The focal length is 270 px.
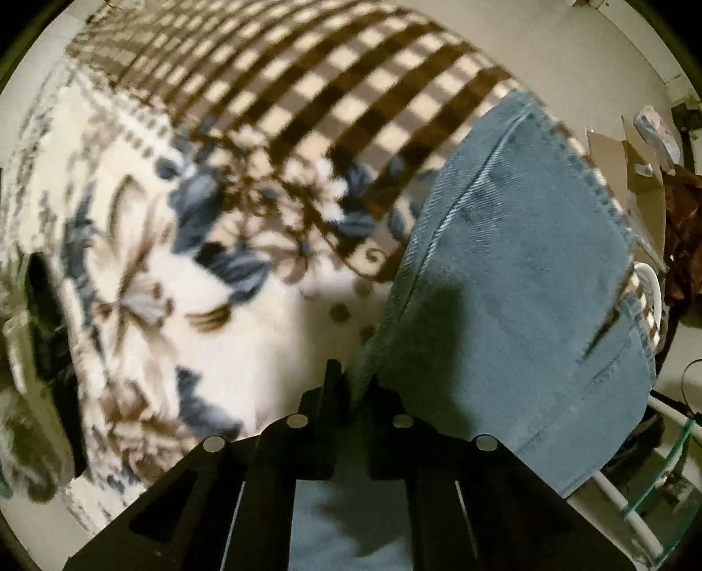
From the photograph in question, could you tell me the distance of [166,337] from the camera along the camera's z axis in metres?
0.137

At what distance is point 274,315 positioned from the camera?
0.440 ft

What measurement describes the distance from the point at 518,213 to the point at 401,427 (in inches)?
4.02

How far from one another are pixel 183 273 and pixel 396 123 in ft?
0.471

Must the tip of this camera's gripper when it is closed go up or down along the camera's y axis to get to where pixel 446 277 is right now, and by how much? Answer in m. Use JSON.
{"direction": "up", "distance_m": 0.045}

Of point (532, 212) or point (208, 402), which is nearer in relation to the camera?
point (532, 212)

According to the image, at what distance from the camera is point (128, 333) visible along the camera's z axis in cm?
13.7

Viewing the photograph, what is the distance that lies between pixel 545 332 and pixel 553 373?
28 millimetres

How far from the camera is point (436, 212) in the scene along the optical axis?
10.1 cm

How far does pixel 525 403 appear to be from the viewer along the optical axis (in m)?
0.115

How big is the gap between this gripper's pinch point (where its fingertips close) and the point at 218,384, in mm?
79

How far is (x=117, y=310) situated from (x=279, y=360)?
126 millimetres

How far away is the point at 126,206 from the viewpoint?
0.130 metres

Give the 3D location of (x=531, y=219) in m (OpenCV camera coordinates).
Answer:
(0.085, -0.037, 0.101)

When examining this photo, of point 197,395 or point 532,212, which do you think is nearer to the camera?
point 532,212

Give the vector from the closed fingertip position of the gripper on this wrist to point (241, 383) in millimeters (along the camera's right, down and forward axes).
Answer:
(-61, 10, 8)

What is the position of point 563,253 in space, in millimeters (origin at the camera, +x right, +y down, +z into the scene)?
(108, -24, 104)

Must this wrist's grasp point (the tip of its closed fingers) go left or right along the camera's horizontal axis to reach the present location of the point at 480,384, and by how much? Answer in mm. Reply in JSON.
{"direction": "right", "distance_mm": 60}

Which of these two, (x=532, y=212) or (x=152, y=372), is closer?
(x=532, y=212)

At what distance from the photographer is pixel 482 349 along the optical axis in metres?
0.109

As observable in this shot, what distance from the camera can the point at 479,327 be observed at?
0.354 feet

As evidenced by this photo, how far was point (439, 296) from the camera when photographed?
0.345ft

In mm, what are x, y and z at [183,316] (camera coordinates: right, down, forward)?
(-96, 9, 135)

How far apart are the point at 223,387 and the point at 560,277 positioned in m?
0.192

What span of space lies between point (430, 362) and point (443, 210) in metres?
0.063
